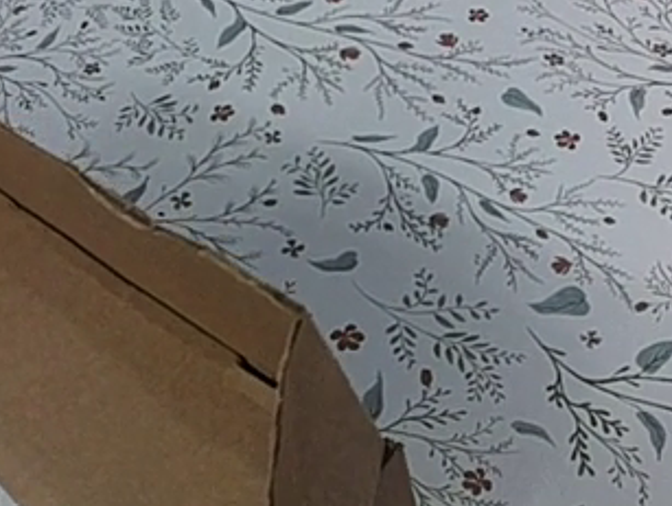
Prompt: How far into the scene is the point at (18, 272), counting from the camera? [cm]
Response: 19.9

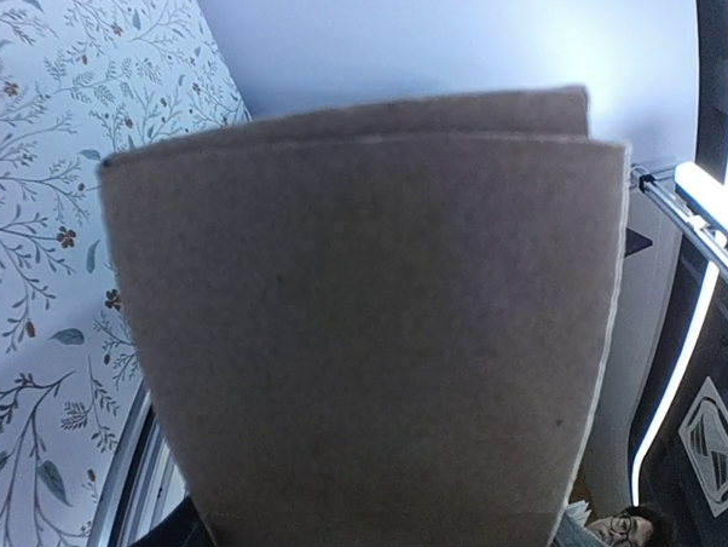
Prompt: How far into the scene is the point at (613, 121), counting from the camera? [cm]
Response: 70.2

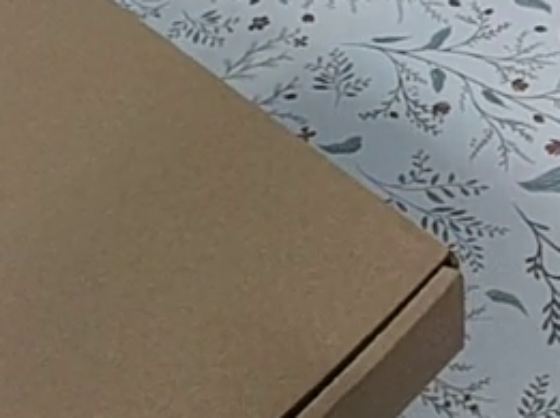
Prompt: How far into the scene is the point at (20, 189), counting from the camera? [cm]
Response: 24.2

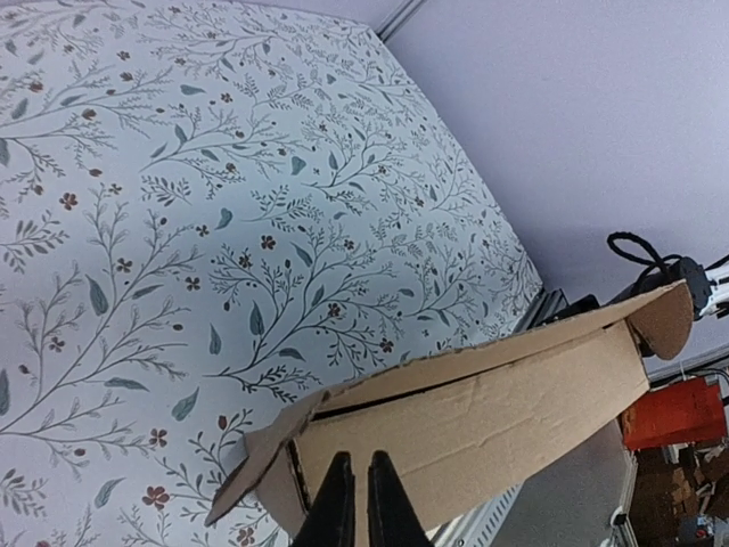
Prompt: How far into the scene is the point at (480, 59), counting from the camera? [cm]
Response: 73.3

